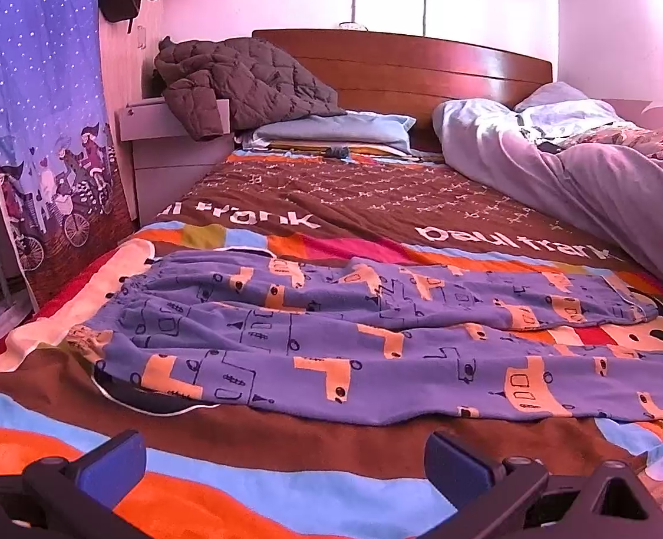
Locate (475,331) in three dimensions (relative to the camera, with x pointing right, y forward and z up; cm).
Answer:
(13.9, 40.2, -5.6)

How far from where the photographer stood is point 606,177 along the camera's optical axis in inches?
29.53

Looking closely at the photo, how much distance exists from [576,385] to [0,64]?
1.126 m

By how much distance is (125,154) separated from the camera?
1.548m

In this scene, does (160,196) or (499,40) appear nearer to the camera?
(160,196)

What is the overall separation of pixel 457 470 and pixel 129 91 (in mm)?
1815

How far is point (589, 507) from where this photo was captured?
65 millimetres

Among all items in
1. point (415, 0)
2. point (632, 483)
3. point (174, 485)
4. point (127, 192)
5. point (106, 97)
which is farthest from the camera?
point (415, 0)

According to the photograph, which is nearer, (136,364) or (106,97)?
(136,364)

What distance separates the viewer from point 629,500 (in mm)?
68

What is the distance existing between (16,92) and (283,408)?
3.194 ft

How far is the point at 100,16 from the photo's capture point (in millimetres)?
1193

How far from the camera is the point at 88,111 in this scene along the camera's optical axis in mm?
1049

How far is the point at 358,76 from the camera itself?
1882 mm

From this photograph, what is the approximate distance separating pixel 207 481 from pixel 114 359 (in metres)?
0.118

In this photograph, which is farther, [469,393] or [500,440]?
[469,393]

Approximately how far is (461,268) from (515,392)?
313 millimetres

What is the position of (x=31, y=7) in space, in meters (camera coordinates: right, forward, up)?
(-0.711, 0.759, 0.699)

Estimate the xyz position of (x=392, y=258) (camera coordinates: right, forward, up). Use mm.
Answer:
(86, 615, 17)

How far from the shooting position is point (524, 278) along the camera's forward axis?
57.7 centimetres

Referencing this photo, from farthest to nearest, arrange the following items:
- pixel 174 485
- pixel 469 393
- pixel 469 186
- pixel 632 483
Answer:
pixel 469 186
pixel 469 393
pixel 174 485
pixel 632 483

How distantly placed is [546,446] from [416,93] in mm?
1920

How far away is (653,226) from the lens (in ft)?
1.994
